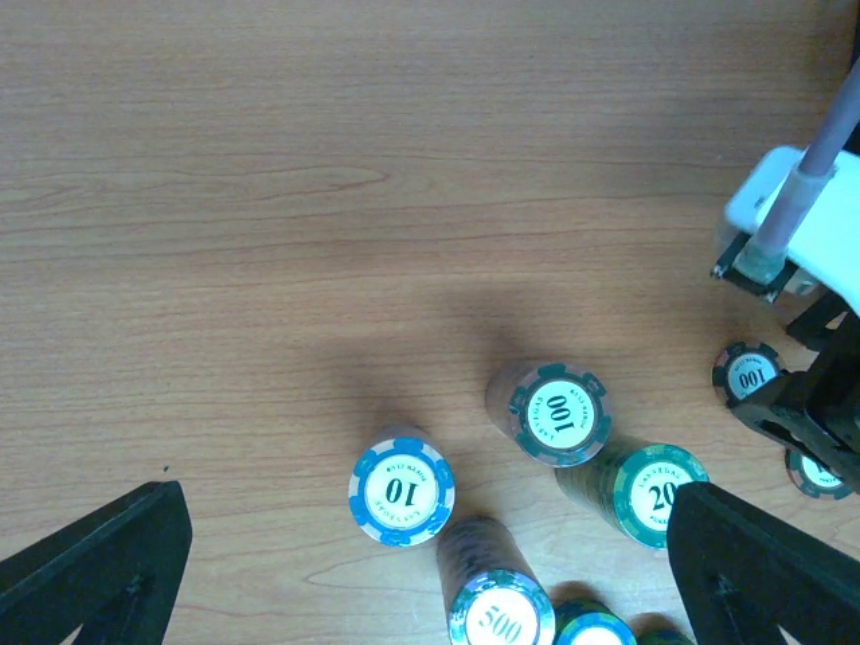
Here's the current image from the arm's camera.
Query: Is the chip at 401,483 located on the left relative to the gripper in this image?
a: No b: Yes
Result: b
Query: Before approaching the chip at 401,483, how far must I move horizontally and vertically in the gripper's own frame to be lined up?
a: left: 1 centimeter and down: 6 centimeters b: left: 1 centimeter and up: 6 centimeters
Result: a
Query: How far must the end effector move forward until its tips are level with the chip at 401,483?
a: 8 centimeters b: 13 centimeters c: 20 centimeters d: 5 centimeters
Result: a
